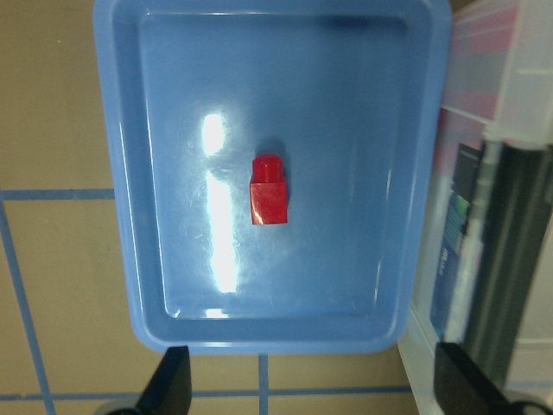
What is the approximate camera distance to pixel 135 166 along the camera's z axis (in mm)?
324

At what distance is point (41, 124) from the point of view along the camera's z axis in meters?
0.35

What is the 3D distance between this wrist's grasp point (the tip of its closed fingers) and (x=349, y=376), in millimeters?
352

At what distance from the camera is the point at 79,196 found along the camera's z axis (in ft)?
1.24

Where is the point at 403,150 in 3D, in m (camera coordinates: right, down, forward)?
(0.103, -0.047, 0.332)

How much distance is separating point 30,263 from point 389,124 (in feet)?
1.22

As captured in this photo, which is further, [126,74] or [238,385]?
[238,385]

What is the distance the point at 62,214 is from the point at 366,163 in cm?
29.1

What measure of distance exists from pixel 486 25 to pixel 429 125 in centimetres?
7.9

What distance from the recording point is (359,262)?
1.271ft

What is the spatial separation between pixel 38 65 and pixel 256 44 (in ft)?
0.61

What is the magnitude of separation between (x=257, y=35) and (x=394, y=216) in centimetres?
19.2

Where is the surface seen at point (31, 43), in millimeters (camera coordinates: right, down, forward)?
(-206, -135, 329)

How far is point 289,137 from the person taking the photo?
34.1 cm

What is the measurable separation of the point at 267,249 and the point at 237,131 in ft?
0.38

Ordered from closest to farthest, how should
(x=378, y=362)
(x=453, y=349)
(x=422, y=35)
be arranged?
(x=453, y=349) → (x=422, y=35) → (x=378, y=362)

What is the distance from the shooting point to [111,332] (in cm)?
43.6

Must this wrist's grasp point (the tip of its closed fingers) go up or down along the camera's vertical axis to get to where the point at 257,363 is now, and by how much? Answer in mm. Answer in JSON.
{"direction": "down", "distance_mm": 124}

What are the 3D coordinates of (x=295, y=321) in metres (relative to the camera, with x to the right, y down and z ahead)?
(0.015, 0.115, 0.402)

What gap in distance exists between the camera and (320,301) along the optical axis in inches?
15.80

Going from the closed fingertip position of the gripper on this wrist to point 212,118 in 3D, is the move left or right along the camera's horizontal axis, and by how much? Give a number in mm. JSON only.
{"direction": "left", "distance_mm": 68}

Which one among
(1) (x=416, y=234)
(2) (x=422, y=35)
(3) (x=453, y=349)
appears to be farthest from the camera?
(1) (x=416, y=234)

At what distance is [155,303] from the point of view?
379mm

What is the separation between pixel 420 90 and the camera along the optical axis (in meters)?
0.30

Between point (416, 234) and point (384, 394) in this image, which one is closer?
point (416, 234)

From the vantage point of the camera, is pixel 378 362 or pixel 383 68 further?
pixel 378 362

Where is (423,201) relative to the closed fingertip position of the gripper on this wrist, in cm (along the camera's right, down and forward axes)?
(10.6, -6.2, 16.8)
